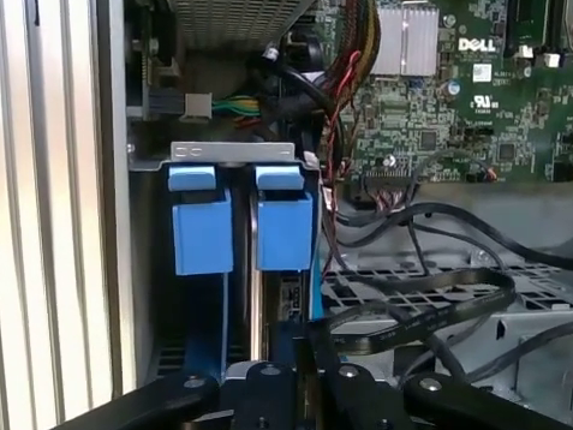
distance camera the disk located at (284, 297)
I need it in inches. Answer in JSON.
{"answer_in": 7.4}
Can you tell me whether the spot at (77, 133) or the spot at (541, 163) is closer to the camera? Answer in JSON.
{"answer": "spot at (77, 133)"}
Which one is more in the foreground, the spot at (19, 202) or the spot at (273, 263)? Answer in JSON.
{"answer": "spot at (273, 263)"}
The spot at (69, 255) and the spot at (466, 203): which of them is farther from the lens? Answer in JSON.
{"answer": "spot at (466, 203)"}
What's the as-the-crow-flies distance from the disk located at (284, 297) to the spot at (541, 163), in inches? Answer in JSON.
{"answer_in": 9.9}
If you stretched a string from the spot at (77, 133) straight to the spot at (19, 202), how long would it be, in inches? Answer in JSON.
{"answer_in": 2.3}
